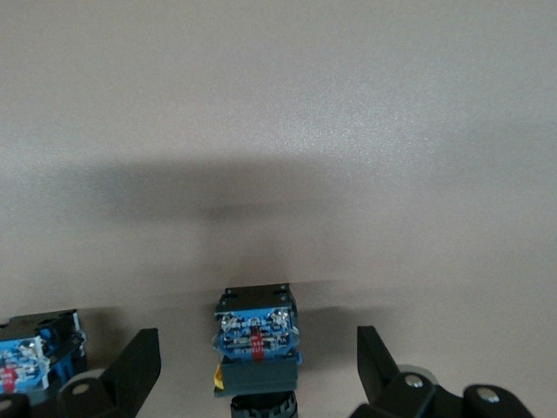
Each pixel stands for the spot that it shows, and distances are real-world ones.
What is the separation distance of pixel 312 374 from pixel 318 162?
11.0cm

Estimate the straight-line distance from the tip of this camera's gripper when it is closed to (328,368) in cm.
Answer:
4.4

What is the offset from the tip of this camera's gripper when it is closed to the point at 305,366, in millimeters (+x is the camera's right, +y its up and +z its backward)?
(24, -21, -11)

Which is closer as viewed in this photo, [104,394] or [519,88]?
[104,394]

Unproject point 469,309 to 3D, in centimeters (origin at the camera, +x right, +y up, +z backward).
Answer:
(9.6, -5.0, -17.0)

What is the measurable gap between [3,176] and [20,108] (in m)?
0.033

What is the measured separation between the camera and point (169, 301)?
169 mm

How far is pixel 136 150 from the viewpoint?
0.518ft

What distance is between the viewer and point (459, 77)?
154mm

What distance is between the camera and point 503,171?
160 millimetres

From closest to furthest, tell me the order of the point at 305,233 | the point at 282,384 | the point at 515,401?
1. the point at 515,401
2. the point at 282,384
3. the point at 305,233

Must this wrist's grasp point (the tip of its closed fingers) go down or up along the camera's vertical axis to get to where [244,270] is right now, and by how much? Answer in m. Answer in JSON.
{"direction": "up", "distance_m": 0.030}

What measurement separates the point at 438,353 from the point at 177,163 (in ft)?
0.534

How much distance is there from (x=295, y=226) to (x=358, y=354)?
64mm

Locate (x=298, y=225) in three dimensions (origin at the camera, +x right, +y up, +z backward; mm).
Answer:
(9, -8, -164)

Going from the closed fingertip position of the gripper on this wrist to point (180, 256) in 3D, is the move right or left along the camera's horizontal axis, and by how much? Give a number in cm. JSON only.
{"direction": "left", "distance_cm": 3.8}

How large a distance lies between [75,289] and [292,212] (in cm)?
11.6

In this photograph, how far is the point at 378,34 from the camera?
151 millimetres

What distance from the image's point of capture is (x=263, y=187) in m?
0.161

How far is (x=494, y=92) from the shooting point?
0.155 meters

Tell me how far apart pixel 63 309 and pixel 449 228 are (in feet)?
0.647

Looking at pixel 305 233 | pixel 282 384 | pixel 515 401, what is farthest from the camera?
pixel 305 233

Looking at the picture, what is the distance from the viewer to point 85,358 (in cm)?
17.3

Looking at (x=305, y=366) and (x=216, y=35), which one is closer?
(x=216, y=35)

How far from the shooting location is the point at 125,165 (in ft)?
0.521

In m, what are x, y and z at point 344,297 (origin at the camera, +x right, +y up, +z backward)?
(0.032, -0.044, -0.169)
